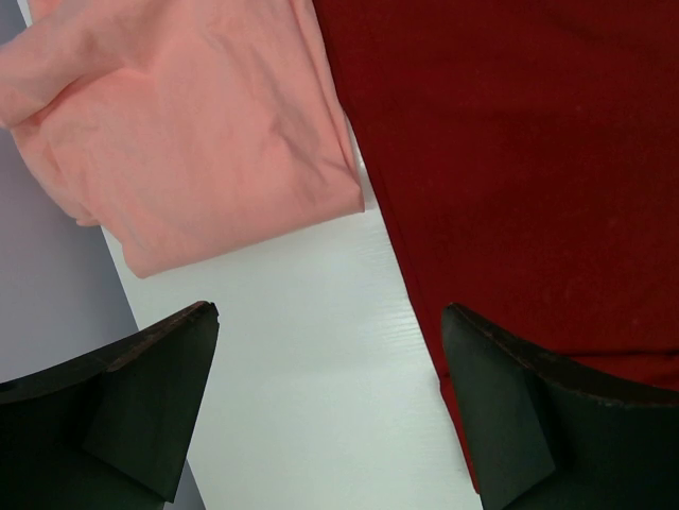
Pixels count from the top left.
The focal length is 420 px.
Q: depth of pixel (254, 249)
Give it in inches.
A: 12.5 in
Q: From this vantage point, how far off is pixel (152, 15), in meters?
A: 0.251 m
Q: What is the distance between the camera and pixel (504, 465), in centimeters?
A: 9.1 cm
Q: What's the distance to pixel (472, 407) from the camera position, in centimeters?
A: 11.3 cm
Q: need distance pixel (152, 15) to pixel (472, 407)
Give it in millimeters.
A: 279 mm
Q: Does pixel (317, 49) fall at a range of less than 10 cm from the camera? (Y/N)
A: N
